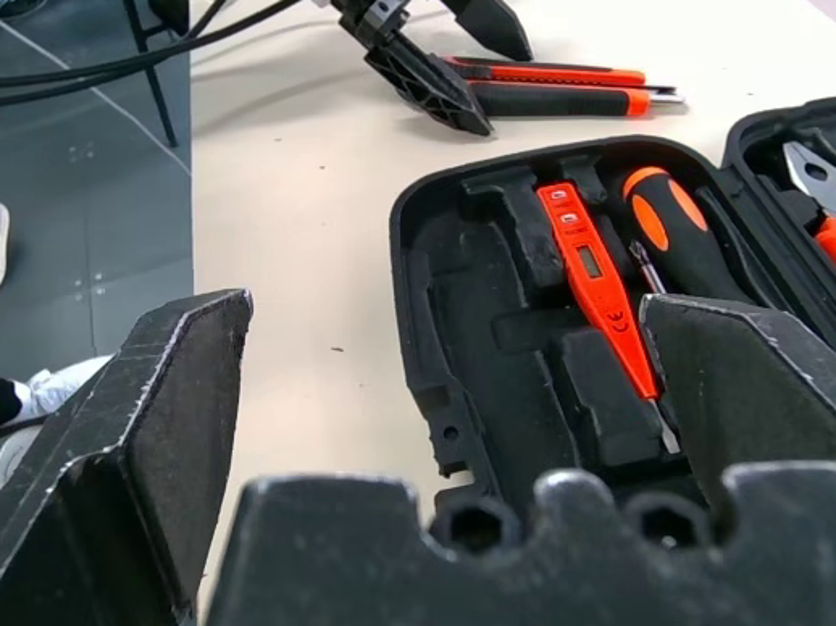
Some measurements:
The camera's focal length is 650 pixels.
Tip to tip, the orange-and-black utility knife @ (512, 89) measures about 0.110 meters.
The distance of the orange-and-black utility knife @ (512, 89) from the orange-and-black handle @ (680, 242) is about 0.133 meters.
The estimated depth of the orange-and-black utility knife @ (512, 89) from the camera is 0.336 meters.
